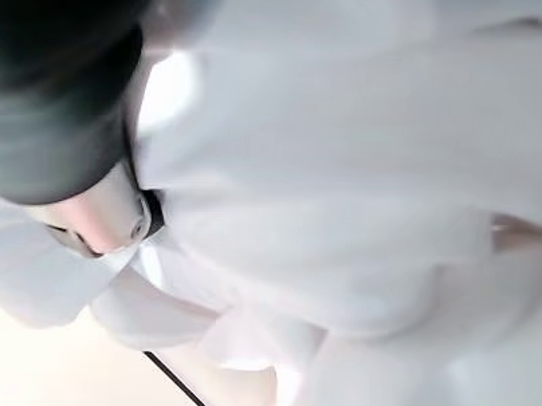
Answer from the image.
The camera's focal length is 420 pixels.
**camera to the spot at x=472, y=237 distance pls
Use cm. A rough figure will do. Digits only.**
10

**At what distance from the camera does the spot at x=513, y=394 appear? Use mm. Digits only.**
105

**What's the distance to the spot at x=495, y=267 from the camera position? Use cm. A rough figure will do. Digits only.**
10

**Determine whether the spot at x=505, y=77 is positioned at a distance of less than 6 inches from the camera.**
Yes

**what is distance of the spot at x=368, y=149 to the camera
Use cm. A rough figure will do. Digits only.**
9

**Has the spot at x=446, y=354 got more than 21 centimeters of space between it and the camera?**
No

